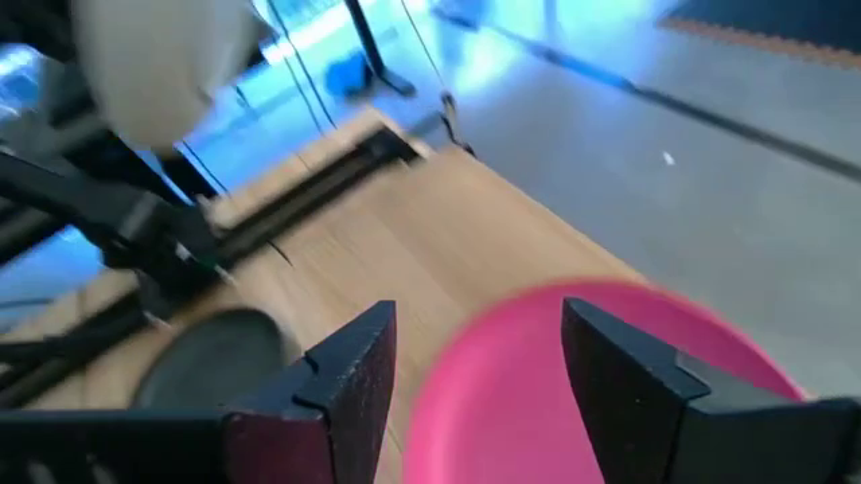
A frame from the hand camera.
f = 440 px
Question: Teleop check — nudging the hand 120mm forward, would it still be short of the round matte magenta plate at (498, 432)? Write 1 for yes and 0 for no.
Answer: 0

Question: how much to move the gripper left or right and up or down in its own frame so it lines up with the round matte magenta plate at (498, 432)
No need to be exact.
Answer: Right: 2cm / down: 13cm

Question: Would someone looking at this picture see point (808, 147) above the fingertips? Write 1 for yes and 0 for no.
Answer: 1

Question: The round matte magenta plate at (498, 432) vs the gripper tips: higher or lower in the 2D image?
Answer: Lower

